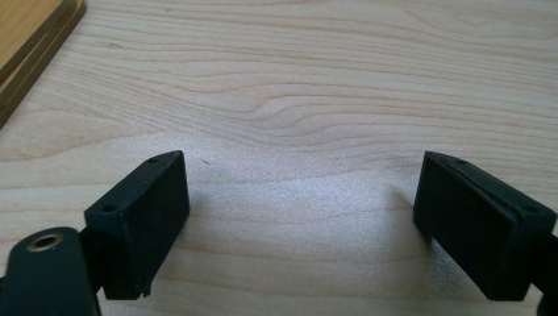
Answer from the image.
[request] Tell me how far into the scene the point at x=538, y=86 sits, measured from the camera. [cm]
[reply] About 12.8 cm
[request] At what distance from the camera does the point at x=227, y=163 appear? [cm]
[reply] About 10.9 cm
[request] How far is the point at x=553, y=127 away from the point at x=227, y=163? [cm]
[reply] About 13.5 cm
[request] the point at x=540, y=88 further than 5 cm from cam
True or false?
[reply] True
